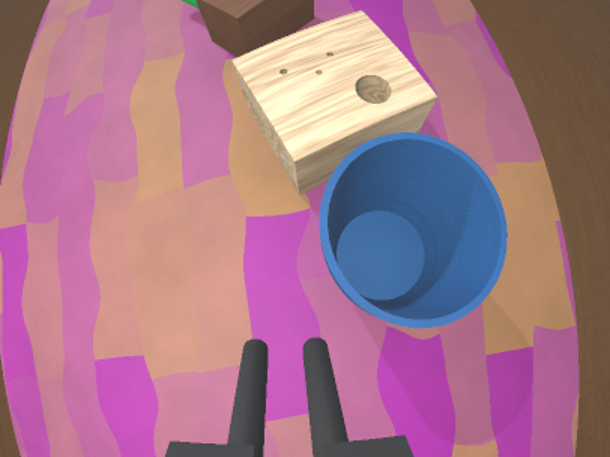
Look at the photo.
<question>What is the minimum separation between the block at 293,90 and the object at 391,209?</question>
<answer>Roughly 2.4 cm.</answer>
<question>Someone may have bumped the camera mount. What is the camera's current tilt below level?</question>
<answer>Roughly 77 degrees.</answer>
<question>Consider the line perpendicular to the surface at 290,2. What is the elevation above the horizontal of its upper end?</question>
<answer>Roughly 0 degrees.</answer>
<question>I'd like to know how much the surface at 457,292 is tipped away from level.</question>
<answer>Roughly 86 degrees.</answer>
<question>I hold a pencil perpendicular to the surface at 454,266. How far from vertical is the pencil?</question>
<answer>Roughly 84 degrees.</answer>
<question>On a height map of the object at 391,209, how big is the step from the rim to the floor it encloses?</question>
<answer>Roughly 9.4 cm.</answer>
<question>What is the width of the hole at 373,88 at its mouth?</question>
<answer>Roughly 2.3 cm.</answer>
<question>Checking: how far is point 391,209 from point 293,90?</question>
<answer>Roughly 10.7 cm.</answer>
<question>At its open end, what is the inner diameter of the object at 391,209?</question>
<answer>Roughly 8.4 cm.</answer>
